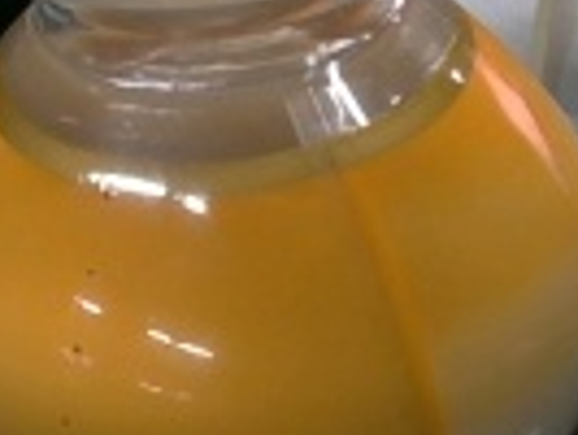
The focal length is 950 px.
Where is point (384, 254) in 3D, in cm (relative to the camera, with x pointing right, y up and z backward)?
(0.6, -0.2, -6.4)

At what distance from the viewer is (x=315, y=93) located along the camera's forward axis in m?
0.066

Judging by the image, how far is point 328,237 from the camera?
0.063 metres

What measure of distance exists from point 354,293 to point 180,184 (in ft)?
0.045

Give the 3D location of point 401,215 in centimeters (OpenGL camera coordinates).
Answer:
(0.7, 0.0, -6.5)

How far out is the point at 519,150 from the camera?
0.073m

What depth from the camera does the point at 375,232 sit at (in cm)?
6.4

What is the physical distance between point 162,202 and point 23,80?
0.017 m

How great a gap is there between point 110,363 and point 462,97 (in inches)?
1.27

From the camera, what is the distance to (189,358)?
0.061m

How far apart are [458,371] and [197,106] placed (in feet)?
0.082

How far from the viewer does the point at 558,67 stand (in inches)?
69.83

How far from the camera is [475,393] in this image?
0.066 m

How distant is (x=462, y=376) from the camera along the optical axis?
6.5 cm

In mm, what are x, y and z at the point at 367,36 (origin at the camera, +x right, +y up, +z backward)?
(5, 13, -69)

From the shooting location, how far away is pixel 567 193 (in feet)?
0.248
